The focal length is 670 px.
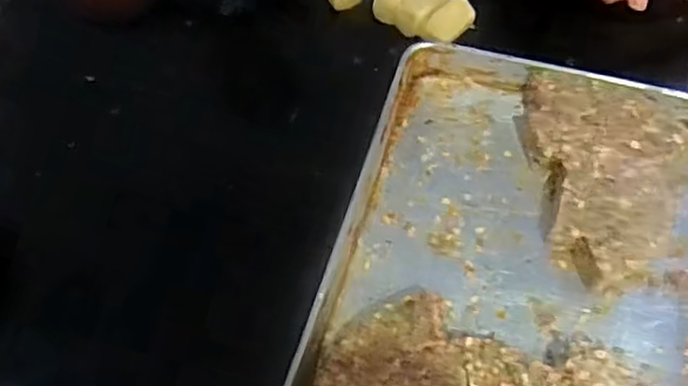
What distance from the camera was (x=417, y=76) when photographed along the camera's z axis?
2.710 feet

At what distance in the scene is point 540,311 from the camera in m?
0.700

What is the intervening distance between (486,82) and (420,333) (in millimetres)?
348

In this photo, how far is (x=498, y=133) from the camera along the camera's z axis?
0.798 m

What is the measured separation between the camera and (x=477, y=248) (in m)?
0.733

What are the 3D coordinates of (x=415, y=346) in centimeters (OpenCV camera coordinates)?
(6.7, 14.5, 63.8)

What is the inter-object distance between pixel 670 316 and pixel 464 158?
0.883 ft

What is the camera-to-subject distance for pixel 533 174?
77.2cm

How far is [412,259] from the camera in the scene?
735 millimetres

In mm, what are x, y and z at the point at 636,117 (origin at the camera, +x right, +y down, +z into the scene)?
(322, -83, 738)

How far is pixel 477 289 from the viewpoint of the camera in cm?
71.3

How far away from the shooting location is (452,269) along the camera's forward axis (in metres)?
0.724

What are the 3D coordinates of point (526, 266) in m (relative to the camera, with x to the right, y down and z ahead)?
(0.196, 0.079, 0.724)

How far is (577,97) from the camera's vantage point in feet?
2.466

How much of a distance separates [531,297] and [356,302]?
0.184m

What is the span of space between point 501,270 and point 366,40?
0.359 metres

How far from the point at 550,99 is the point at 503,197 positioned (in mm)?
122
